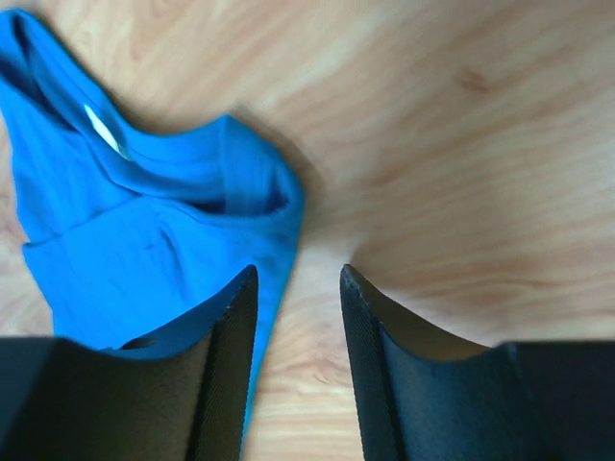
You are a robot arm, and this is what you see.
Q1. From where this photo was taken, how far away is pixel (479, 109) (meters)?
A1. 0.10 meters from the camera.

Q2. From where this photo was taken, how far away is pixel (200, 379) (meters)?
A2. 0.07 meters from the camera.

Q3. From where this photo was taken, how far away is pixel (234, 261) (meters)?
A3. 0.18 meters from the camera.

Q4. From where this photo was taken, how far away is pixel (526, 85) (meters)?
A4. 0.10 meters from the camera.

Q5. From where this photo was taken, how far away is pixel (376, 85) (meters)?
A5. 0.12 meters from the camera.

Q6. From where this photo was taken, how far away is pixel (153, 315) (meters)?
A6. 0.24 meters from the camera.

